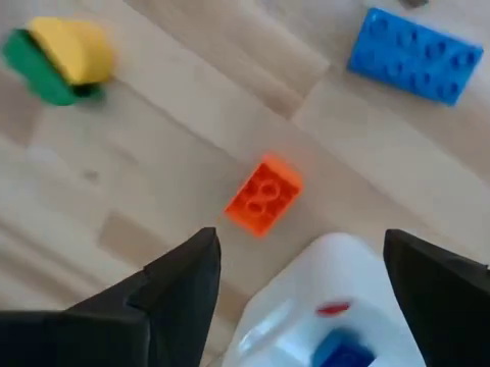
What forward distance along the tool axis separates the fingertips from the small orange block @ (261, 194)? 10.5 cm
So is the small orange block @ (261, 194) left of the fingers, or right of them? left
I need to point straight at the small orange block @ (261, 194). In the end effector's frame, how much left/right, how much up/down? left: 2.0 cm, down: 2.5 cm
